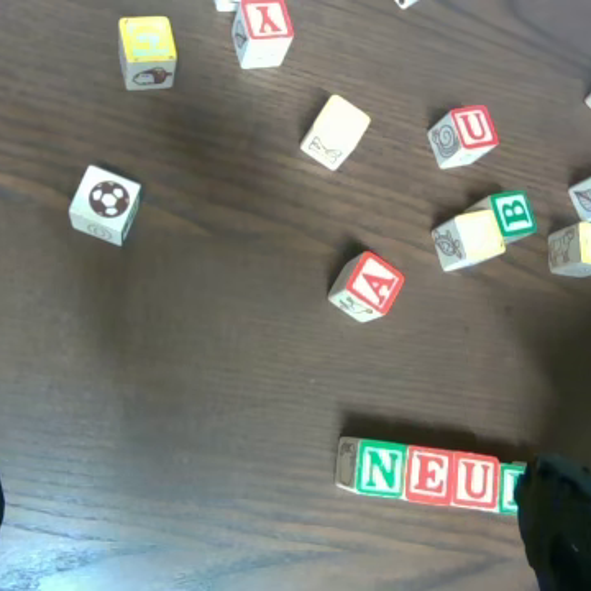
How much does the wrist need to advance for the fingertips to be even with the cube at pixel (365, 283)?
Approximately 217mm
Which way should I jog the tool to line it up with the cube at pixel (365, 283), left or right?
Right
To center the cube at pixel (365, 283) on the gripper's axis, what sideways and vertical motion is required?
Right by 65mm; down by 60mm
